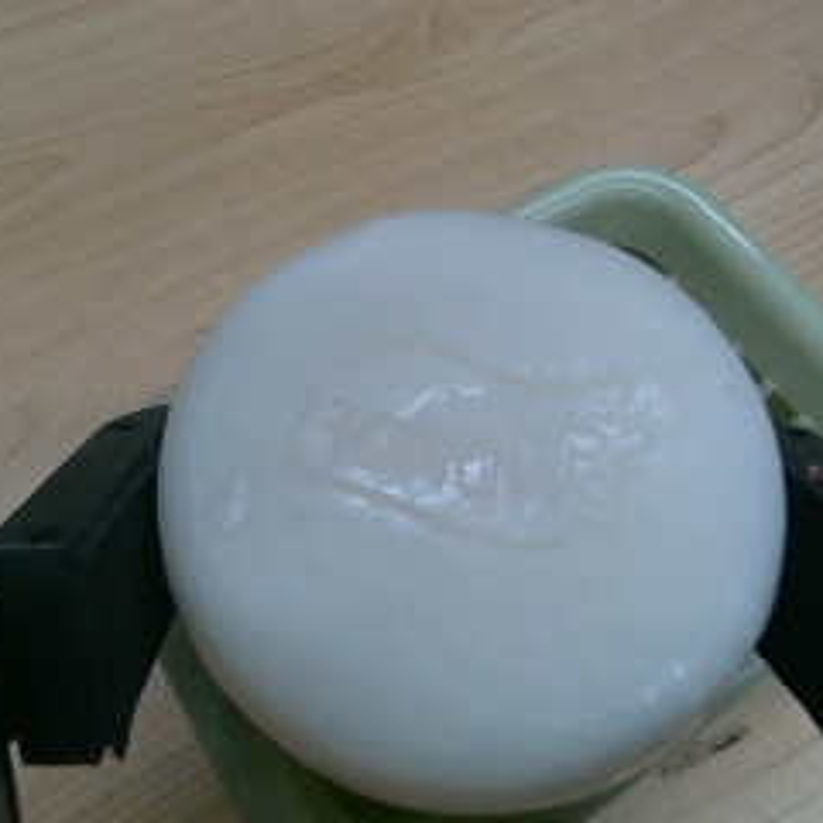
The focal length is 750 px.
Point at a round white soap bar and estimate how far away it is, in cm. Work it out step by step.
Position in the image: (471, 481)
Endpoints: (162, 512), (783, 512)
Apparent size = 783 - 162 = 621 px
True size ≈ 6.0 cm
Depth = focal length × true size / apparent size = 750 × 6.0 / 621 = 7.2 cm
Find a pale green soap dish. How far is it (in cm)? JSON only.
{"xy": [632, 207], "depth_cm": 13.4}
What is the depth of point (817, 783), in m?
0.126
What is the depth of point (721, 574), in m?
0.068
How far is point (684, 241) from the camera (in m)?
0.131
